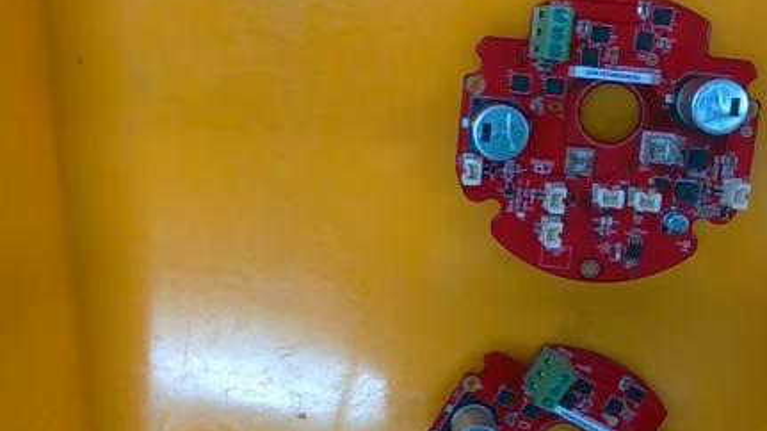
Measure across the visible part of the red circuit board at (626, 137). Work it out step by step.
Actual span ≈ 9.1 cm
Edges: (461, 117), (751, 153)
Apparent span = √((751 - 461)² + (153 - 117)²) = 292 px
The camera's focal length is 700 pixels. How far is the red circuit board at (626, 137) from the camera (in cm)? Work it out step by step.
Distance = focal length · actual span / apparent span = 700 · 9.1 / 292 = 21.8 cm
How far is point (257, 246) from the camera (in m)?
0.245
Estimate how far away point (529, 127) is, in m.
0.220
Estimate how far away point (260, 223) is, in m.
0.242
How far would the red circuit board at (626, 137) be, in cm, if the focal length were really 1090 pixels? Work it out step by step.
Distance = focal length · actual span / apparent span = 1090 · 9.1 / 292 = 34.0 cm
